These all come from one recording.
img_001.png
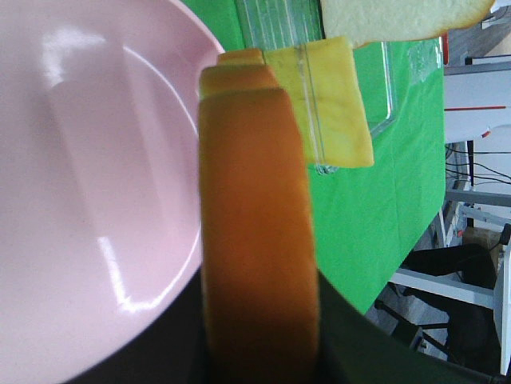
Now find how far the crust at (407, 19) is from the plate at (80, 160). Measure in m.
0.248m
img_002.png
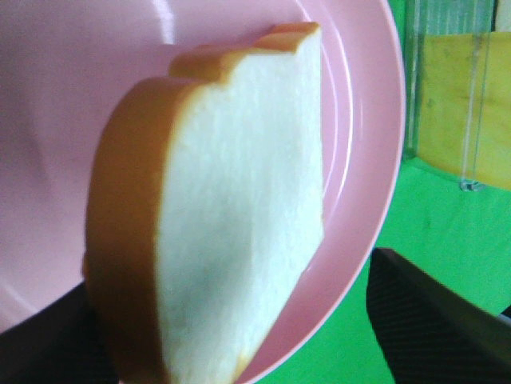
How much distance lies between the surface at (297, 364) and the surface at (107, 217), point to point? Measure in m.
0.221m
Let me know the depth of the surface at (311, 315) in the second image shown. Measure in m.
0.207m
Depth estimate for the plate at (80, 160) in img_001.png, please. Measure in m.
0.184m
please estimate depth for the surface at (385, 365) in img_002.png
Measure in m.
0.325m
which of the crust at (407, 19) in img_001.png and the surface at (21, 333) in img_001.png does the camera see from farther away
the crust at (407, 19) in img_001.png
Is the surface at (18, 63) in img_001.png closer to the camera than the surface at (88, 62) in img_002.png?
no
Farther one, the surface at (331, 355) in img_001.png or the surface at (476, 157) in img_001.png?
the surface at (476, 157) in img_001.png
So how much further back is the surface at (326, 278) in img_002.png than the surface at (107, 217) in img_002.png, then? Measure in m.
0.140m
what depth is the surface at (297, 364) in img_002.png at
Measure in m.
0.257m
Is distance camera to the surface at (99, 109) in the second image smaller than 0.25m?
yes
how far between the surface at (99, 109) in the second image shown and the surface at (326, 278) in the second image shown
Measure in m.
0.145m
